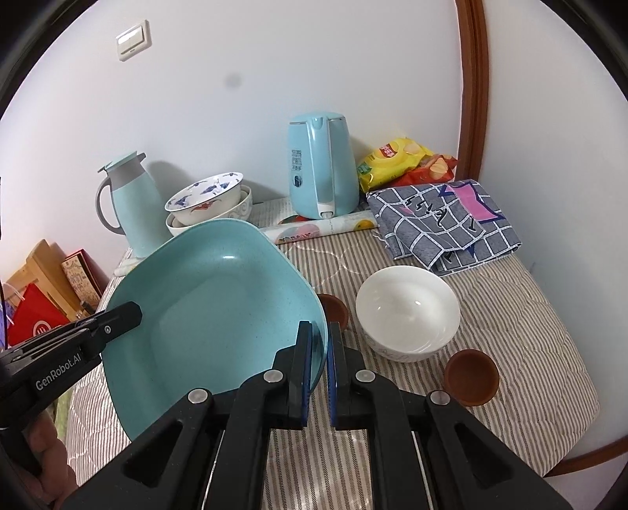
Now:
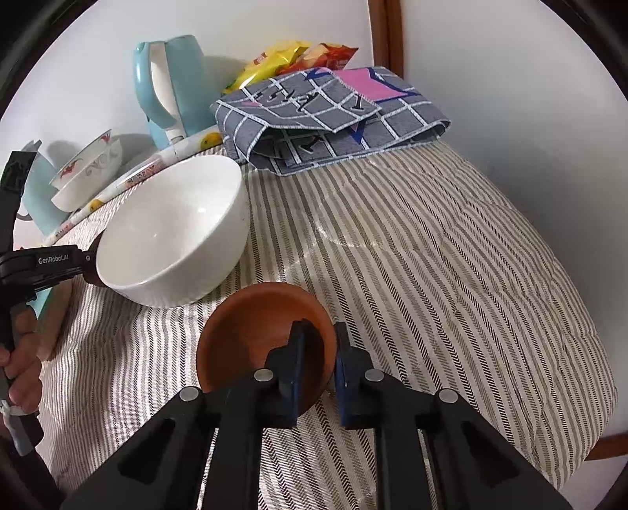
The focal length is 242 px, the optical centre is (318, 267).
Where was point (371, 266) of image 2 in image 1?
[491, 339]
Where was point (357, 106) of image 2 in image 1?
[471, 227]
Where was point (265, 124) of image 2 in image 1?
[440, 247]
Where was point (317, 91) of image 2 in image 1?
[446, 208]
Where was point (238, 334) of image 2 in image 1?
[459, 372]
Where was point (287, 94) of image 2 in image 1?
[427, 207]
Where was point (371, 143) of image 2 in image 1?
[478, 257]
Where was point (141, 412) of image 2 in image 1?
hidden
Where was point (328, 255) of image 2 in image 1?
[473, 333]
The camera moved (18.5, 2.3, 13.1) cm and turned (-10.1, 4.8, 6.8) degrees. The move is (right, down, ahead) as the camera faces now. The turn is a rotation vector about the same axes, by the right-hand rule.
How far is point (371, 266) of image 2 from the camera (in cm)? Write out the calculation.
In image 1: (491, 339)
Lens distortion: too large to triangulate
Depth by eye ≈ 15.8 cm
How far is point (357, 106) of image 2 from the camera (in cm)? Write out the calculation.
In image 1: (471, 227)
Lens distortion: too large to triangulate
Depth by eye ≈ 24.0 cm
